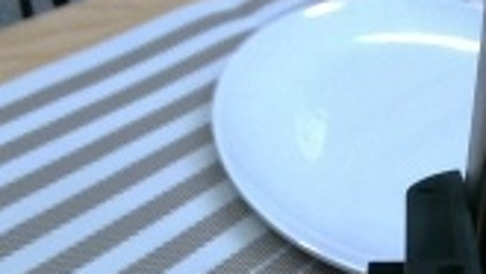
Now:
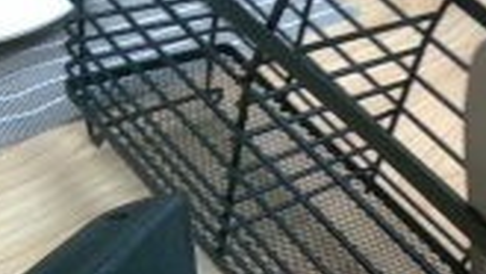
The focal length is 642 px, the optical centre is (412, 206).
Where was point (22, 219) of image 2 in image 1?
out of view
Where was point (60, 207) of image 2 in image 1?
out of view
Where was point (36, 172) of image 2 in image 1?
out of view
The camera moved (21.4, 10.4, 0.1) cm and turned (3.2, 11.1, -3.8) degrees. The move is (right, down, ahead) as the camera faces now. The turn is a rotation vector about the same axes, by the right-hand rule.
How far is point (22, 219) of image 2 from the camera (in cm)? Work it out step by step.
Same point in image 1: out of view, so can't triangulate
Estimated depth ≈ 24.5 cm
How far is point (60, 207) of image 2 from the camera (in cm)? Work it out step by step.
Same point in image 1: out of view, so can't triangulate
Estimated depth ≈ 25.5 cm
